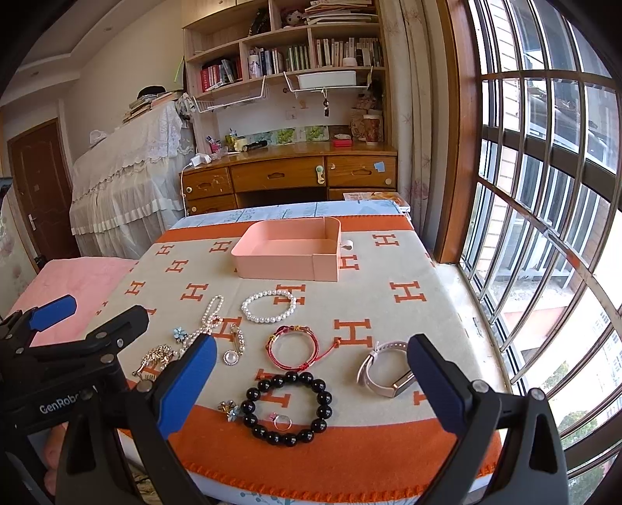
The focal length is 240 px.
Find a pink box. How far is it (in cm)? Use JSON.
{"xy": [305, 246], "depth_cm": 45.1}
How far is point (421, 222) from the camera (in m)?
1.08
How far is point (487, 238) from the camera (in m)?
0.68
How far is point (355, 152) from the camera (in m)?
0.98
